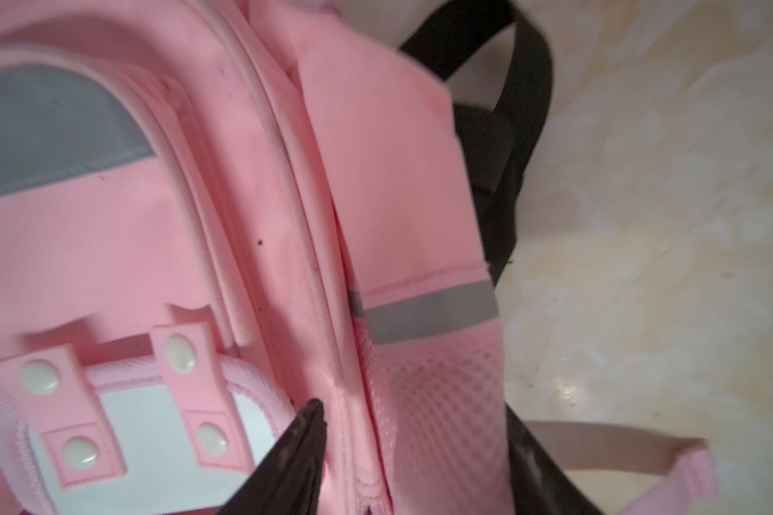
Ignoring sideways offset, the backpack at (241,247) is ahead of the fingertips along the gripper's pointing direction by 3cm.
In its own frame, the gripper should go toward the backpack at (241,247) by 6cm left and 4cm up.
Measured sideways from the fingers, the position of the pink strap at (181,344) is 8cm left.
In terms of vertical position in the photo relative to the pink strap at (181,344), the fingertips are further down.
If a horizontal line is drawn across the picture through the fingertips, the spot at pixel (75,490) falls below it.
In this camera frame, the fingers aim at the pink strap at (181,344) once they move up.
